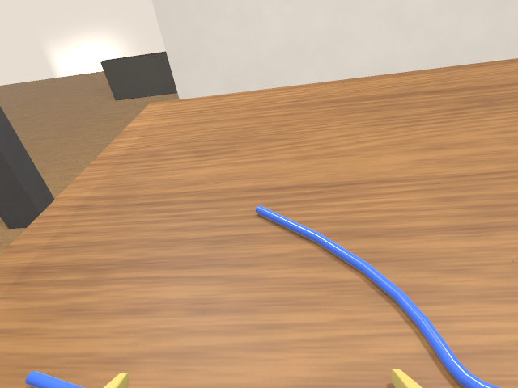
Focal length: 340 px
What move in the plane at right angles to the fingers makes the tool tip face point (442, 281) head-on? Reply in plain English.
You point straight at point (442, 281) after moving 3.3 inches right and 0.9 inches up.

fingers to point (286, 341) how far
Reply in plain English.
Distance from the fingertips to point (286, 341): 1.0 inches.

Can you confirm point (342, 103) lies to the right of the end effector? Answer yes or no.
yes

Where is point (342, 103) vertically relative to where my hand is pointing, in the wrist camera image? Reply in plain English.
In tool coordinates, the vertical delta from the gripper's pointing axis to point (342, 103) is 5.8 inches up.

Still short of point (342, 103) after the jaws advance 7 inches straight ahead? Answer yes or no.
yes

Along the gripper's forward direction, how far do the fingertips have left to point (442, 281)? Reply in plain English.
Only counting the approach direction, point (442, 281) is forward of the fingertip plane by 1.4 inches.

